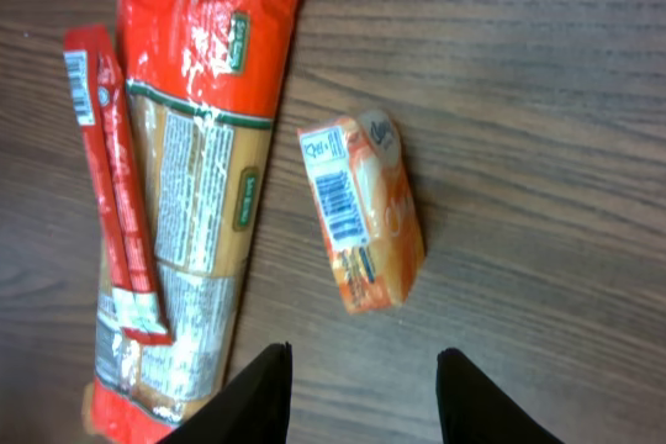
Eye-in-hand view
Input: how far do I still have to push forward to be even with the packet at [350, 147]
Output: The approach-axis offset between the TCP and the packet at [350, 147] is 6.6 cm.
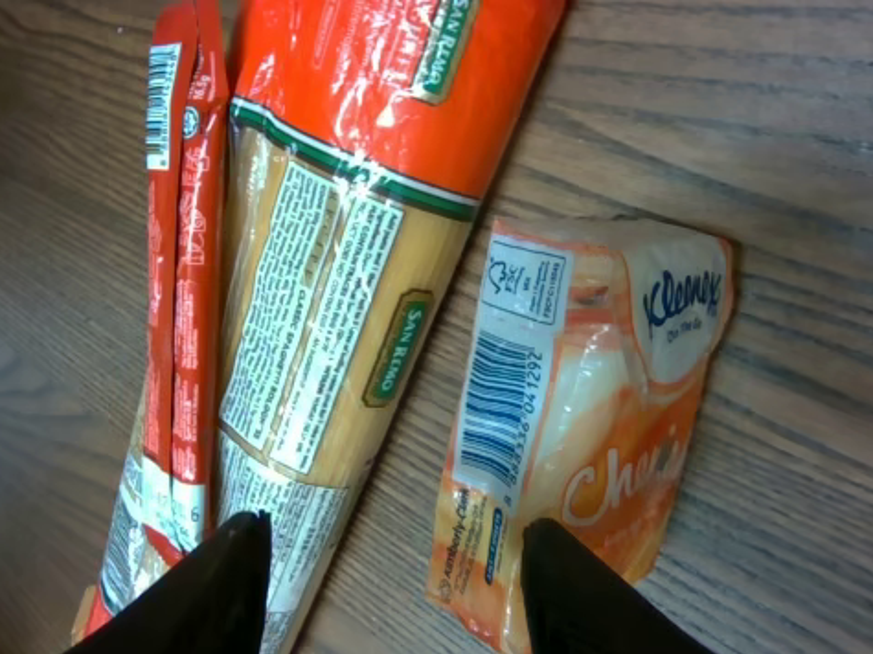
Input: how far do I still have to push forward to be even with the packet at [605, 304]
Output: The approach-axis offset between the TCP and the packet at [605, 304] is 1.3 cm.
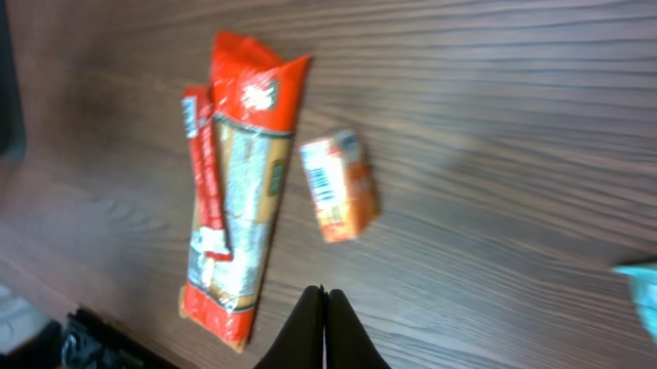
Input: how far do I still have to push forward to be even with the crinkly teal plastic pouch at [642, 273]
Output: The approach-axis offset between the TCP and the crinkly teal plastic pouch at [642, 273] is 9.4 cm.
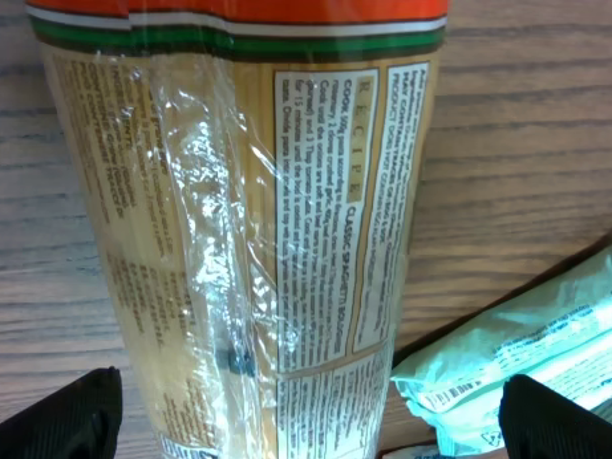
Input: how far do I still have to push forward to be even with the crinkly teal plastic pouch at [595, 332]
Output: The approach-axis offset between the TCP and the crinkly teal plastic pouch at [595, 332] is 6.6 cm.
